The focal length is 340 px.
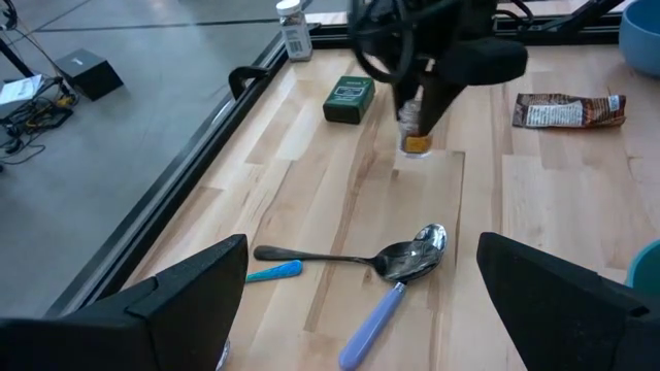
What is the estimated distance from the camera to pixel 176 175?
0.477 metres

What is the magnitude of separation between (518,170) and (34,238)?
2.261 meters

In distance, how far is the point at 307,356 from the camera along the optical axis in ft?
0.988

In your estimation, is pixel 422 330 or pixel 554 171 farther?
pixel 554 171

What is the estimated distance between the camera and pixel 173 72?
2.757 m

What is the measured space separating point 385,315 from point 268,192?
0.735ft

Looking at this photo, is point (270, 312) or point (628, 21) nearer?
point (270, 312)

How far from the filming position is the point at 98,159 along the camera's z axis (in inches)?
83.68

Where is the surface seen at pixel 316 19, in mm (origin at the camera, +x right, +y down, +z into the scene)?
(-39, -395, 772)

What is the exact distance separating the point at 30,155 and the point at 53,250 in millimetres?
1099

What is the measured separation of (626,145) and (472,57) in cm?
28.6

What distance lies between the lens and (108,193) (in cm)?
188.6

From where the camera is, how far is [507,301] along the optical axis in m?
0.090

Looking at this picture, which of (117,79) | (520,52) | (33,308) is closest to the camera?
(520,52)

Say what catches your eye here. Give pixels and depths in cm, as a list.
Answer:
- dark green box (349,100): 50.1 cm
- lilac handle (384,303): 31.4 cm

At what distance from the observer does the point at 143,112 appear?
2.410 m

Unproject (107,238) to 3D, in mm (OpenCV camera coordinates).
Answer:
(-1122, 248, 1648)

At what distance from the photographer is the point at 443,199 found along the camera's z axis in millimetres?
390
